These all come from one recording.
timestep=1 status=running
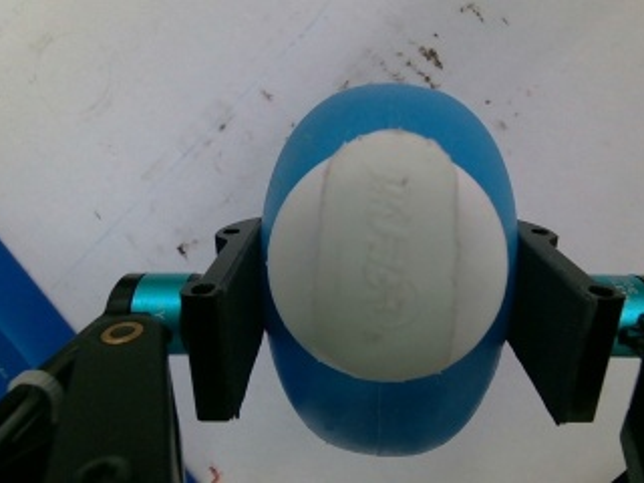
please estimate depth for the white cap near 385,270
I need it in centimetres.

Maybe 7.4 cm.

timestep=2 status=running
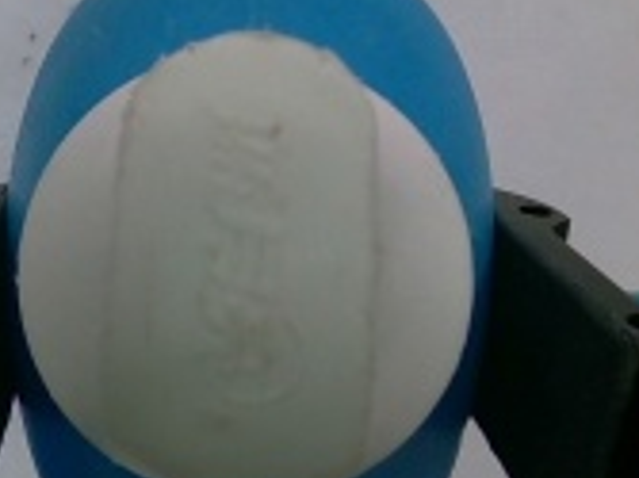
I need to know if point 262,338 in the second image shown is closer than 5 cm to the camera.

no

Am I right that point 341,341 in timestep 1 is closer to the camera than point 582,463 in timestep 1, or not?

yes

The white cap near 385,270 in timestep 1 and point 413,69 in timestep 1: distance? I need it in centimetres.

Approximately 20.0 cm.

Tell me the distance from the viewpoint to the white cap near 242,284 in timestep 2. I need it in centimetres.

Depth: 7.5 cm.

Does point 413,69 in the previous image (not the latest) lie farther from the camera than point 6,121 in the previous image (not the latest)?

no

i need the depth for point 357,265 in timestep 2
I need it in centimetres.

7.7 cm, roughly.

